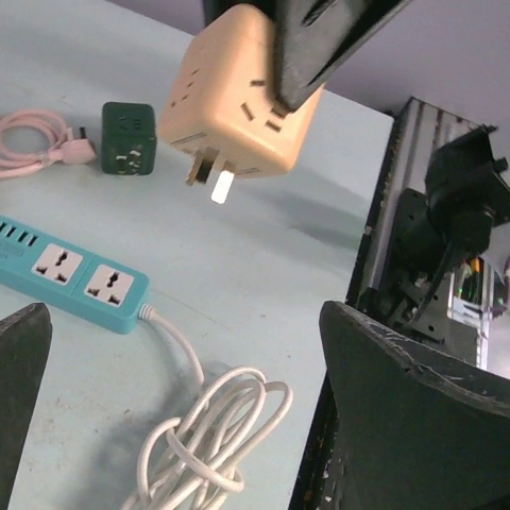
> Of the dark green cube @ (128, 117) and the beige cube socket, is the dark green cube @ (128, 117) the one that isn't nearer the camera?
Yes.
> Explaining to a person looking back at the camera: is the beige cube socket on their right or left relative to the dark green cube @ (128, 117)?
Left.
> Would the beige cube socket need a longer hook than the dark green cube @ (128, 117) to pull it in to the camera?
No.
> To switch this shot from landscape to portrait, suppose you rotate it a quarter turn to the left, counterclockwise. Would the dark green cube @ (128, 117) then sit below or above the beige cube socket?
Below.
